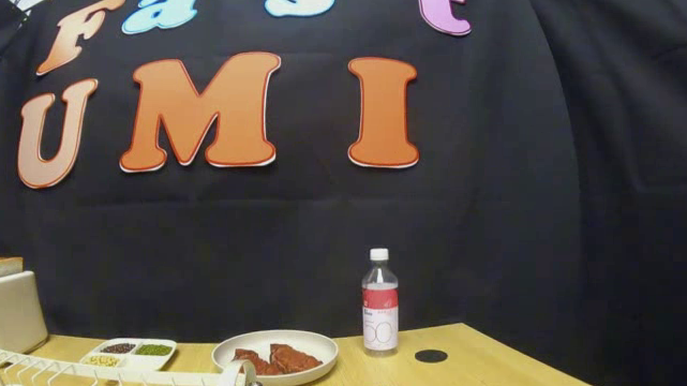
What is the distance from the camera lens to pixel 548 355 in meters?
0.677

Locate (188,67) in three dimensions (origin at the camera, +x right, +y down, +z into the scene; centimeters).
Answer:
(-34.6, -34.0, 69.4)

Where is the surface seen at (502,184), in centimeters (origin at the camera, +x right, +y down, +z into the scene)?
(35.6, -3.2, 74.0)

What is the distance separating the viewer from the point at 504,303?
0.693 metres

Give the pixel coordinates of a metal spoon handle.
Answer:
[250, 383]

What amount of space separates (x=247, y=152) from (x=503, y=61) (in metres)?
0.694

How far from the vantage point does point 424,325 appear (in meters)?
0.673

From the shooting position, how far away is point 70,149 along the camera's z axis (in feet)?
2.051

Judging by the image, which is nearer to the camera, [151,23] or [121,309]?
[121,309]

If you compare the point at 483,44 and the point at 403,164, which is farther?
the point at 483,44

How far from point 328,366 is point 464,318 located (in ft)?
1.310

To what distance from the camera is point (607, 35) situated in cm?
67.1

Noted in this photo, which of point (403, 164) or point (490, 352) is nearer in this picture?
point (490, 352)

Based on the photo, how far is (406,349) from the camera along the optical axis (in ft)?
1.708

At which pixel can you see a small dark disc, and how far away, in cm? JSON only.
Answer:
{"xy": [430, 355], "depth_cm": 48.1}

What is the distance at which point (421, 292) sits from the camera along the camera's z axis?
683 millimetres

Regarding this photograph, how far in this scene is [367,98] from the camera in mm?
735

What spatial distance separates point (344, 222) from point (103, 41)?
0.847 m

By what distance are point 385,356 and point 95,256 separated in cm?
62.4

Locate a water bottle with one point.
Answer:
(379, 302)
